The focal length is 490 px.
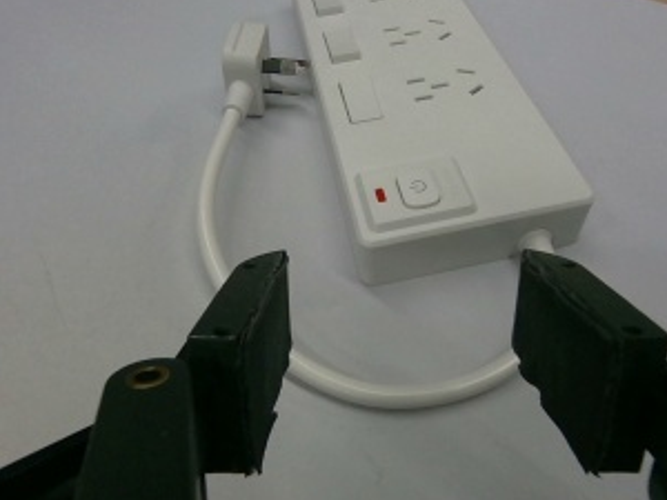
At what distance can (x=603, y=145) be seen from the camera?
0.705ft

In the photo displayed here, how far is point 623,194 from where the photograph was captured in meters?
0.20

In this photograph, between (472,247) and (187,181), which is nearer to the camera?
(472,247)

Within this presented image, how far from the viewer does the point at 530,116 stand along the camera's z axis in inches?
7.59

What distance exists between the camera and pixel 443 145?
18.7 centimetres

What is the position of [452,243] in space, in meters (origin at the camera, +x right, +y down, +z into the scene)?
(0.042, -0.002, 0.170)

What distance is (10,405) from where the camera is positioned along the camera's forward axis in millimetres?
168

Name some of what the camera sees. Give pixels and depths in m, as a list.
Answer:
- plug [250,47]: 0.227 m

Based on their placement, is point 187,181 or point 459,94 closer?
point 459,94

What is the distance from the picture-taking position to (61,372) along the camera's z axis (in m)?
0.17

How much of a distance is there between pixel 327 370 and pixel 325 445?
2.3 centimetres

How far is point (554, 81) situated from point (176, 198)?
19.8cm

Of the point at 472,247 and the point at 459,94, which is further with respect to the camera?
the point at 459,94

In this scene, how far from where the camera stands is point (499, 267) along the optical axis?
0.18 m

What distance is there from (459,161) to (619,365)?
12.6 cm

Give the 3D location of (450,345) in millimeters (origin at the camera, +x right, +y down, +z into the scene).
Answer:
(40, 33, 164)

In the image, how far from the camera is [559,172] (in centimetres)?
17.4

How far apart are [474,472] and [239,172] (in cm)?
15.8
